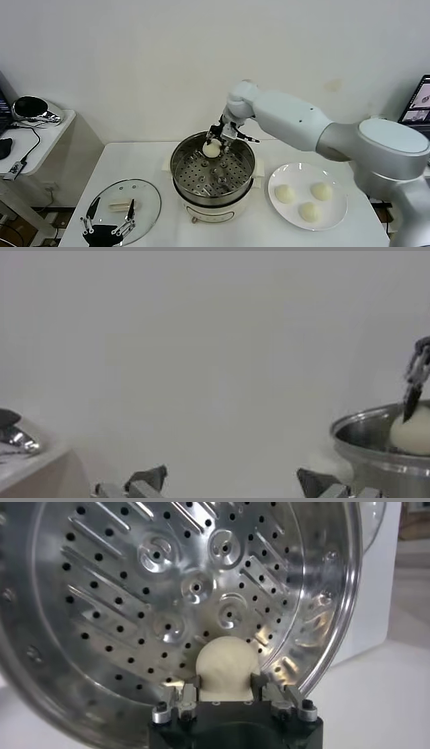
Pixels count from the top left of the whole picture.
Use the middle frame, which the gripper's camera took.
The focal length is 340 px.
Q1. I'd like to know which is nearer the camera: point (3,277) or the bun at (419,432).
A1. The bun at (419,432).

Q2. So is point (7,277) further from the camera than 34 centimetres, would you say? Write 1 for yes and 0 for no.
A2. 1

Q3. depth of point (292,336)
Measure in centimetres.
A3. Approximately 65.9 centimetres.

